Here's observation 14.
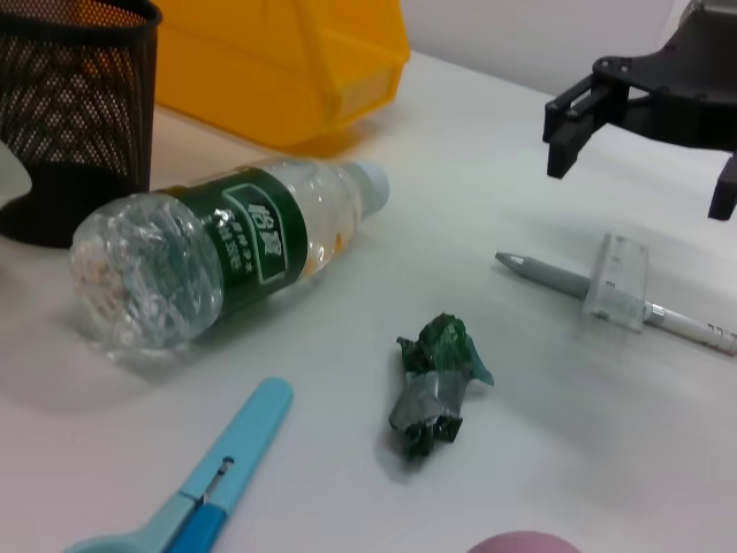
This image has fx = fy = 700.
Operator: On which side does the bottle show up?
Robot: Left.
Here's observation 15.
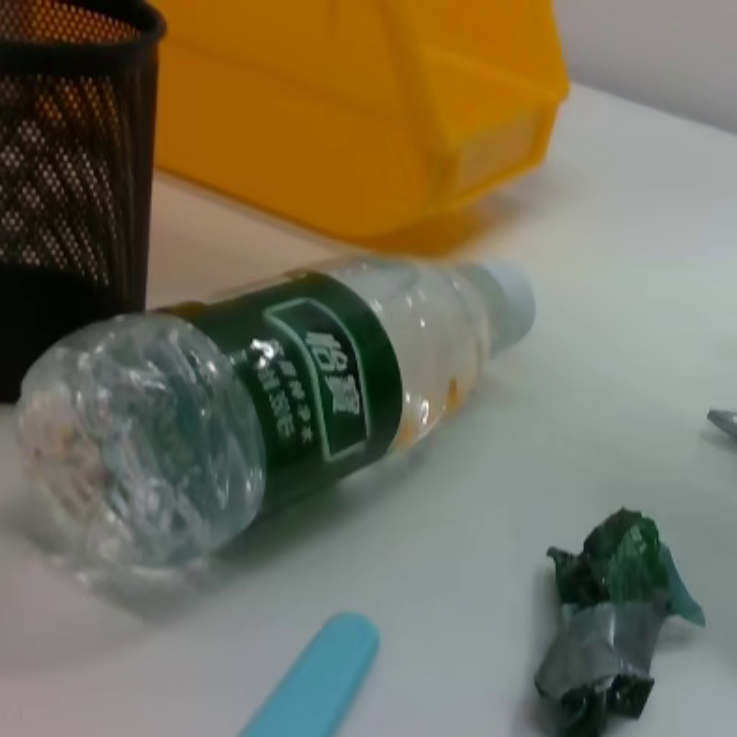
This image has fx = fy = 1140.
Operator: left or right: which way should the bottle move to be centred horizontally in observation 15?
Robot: Right.
